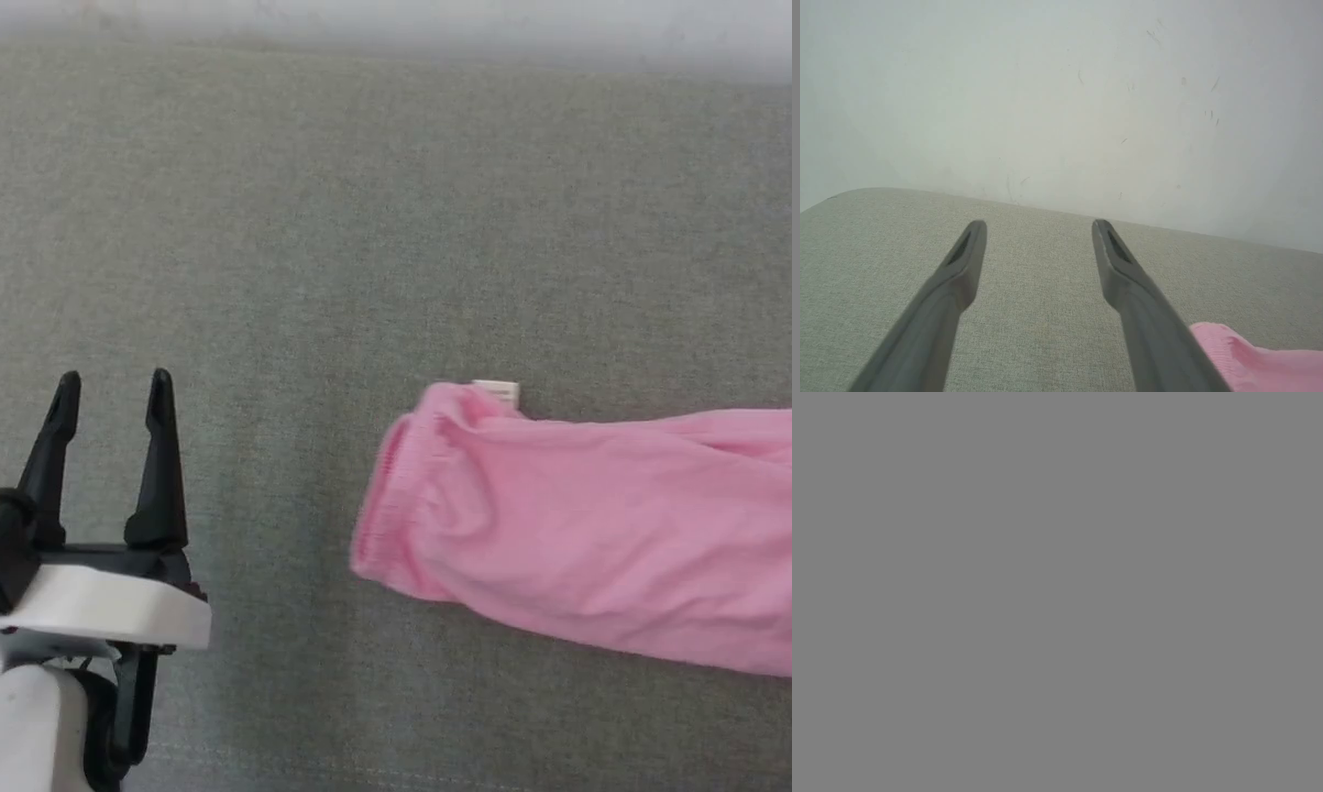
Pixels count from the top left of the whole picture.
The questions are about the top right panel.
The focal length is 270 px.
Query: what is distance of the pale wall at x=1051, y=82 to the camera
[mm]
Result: Roughly 526 mm.
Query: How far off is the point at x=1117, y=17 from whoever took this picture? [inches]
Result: Looks like 18.8 in.
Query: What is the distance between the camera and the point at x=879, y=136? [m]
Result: I'd estimate 0.567 m.
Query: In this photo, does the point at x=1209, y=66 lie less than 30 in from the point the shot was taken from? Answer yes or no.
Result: yes
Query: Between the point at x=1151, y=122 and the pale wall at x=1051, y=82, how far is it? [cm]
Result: Straight line: 22.1 cm.
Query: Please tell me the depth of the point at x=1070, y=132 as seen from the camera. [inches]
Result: It's 22.4 in away.
